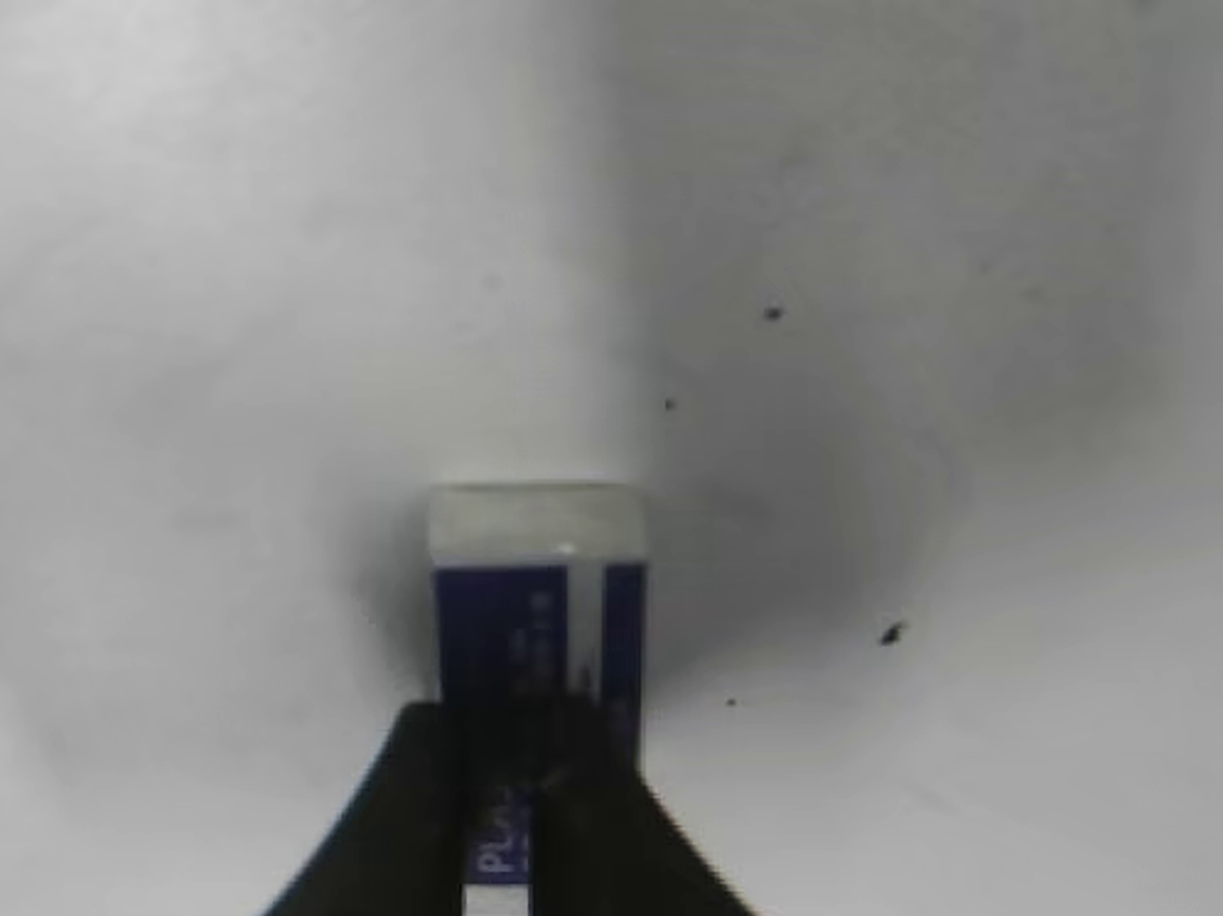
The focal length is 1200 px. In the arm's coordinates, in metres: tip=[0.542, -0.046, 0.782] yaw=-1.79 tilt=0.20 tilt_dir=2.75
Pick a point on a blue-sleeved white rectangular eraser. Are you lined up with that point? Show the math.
Blue-sleeved white rectangular eraser: pixel (539, 615)
Going straight down, the gripper lands at: (501, 795)
Offset right in the image ≈ 0.003 m
Offset up in the image ≈ 0.021 m
Image right, in the arm's axes = (cos(yaw), sin(yaw)) = (cos(-1.79), sin(-1.79)) = (-0.217, -0.976)
Image up, in the arm's axes = (-sin(yaw), cos(yaw)) = (0.976, -0.217)
Move = offset right · image right + offset up · image up = 0.003 · (-0.217, -0.976) + 0.021 · (0.976, -0.217) = (0.020, -0.007) m
Target = tip + move = (0.542, -0.046) + (0.020, -0.007) = (0.562, -0.053) m
Length of the move = √(0.020² + (-0.007)²) = 0.021 m
Lined up (within 0.02 m)? 0.021 ≥ 0.02, so no
